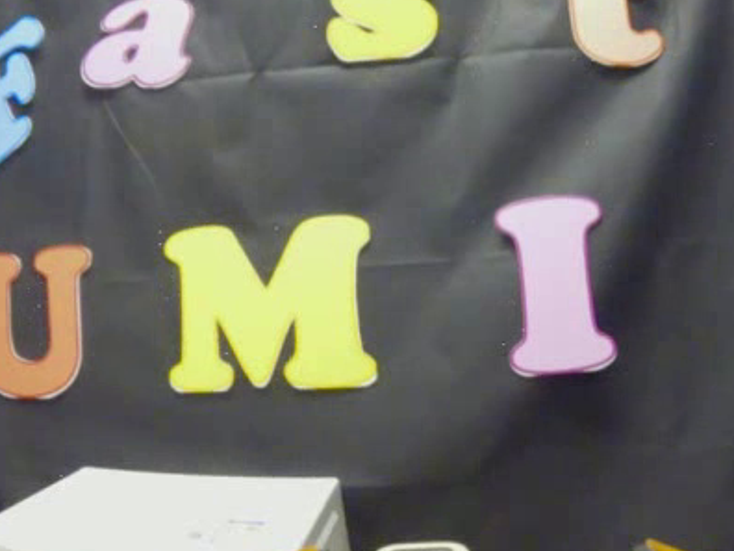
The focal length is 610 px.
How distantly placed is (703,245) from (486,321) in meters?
0.388

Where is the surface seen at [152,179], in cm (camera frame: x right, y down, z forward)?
(-38.6, -19.9, 99.9)

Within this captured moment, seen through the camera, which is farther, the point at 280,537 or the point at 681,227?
the point at 681,227

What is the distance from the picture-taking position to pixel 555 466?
86.2 centimetres

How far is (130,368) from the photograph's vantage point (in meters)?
0.952

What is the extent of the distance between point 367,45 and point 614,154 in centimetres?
47.0

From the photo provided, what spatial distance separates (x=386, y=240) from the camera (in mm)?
942

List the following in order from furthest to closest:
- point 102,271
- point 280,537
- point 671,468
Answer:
point 102,271, point 671,468, point 280,537

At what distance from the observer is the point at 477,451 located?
2.895ft

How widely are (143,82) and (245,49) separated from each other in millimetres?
205

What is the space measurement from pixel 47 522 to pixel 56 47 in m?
0.993

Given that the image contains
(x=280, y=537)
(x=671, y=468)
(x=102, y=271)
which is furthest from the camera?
(x=102, y=271)

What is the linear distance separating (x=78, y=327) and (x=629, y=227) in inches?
37.60

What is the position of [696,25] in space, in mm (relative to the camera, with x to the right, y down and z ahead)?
(556, -527, 846)

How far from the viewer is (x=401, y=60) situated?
3.137 ft

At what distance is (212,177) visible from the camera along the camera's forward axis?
3.216 feet

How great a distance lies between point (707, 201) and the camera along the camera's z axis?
2.789 ft

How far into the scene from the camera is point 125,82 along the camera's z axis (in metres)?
1.013

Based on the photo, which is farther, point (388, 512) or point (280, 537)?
point (388, 512)

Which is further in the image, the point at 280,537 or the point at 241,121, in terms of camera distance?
the point at 241,121

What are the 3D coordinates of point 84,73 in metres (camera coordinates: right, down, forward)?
(-0.572, -0.458, 1.014)

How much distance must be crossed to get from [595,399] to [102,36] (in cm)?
120.6

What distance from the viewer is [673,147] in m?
0.850
